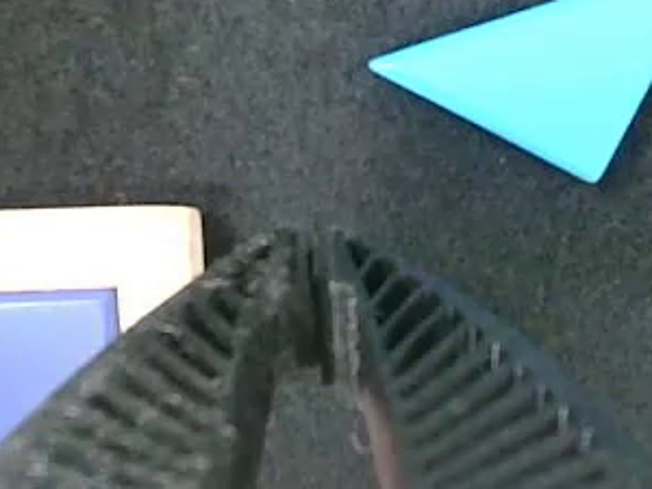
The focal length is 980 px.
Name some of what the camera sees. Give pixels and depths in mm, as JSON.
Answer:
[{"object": "cyan triangle", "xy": [557, 66], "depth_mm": 130}]

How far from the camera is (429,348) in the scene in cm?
10.8

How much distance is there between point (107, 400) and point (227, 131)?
0.052 meters

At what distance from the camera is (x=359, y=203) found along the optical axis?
14.2cm

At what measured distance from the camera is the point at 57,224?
0.139m

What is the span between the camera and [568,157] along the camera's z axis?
5.22 inches

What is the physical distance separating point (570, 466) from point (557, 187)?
0.057 meters

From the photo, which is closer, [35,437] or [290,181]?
[35,437]

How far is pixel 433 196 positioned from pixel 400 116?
13 millimetres

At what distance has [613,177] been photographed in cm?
13.8

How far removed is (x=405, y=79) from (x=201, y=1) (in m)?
0.031

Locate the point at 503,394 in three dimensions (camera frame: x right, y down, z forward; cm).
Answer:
(1.8, 1.5, 10.0)

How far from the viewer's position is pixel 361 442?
14.7 centimetres

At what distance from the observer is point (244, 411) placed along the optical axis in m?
0.102

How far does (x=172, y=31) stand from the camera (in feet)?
0.453

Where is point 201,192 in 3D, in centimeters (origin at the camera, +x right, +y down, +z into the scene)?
(-1.8, -0.8, 14.3)
